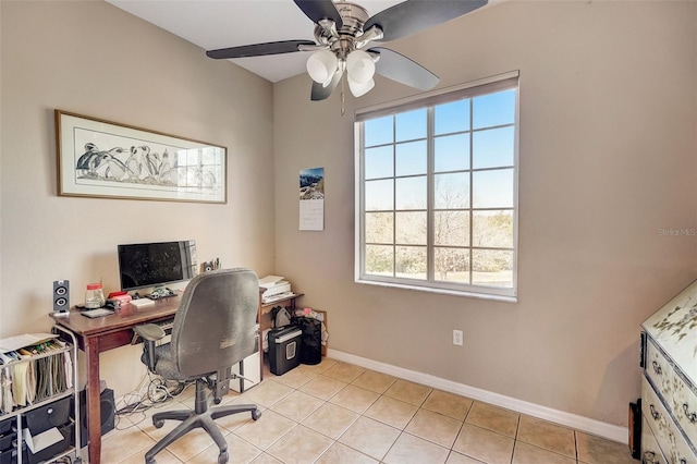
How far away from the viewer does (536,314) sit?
79.6 inches

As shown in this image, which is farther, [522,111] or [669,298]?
[522,111]

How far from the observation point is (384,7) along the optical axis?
208 centimetres

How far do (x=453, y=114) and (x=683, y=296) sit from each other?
5.63ft

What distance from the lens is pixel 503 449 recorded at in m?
1.75

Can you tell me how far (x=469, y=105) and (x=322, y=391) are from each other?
2.45 metres

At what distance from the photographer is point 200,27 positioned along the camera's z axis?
2336 millimetres

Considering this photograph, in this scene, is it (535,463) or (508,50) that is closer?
(535,463)

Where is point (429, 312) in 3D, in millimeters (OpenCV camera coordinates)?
(636, 628, 2418)

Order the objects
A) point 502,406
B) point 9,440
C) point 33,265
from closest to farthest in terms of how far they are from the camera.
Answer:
point 9,440
point 33,265
point 502,406

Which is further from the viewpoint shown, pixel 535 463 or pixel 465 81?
pixel 465 81

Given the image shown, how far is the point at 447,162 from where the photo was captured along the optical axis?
2406mm

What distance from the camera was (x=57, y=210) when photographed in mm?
1880

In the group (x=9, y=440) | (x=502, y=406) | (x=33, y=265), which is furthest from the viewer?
(x=502, y=406)

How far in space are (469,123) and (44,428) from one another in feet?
10.4

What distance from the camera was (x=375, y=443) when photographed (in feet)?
5.97

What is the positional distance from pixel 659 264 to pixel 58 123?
140 inches

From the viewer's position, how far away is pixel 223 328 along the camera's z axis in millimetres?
1714

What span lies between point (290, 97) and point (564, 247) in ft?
8.99

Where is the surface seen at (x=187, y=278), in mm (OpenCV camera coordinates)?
(-1248, 359, 2395)

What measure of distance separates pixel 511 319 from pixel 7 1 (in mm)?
3526

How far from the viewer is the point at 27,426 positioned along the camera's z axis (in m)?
1.54

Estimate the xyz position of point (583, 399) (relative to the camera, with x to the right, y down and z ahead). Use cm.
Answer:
(144, 103, 189)
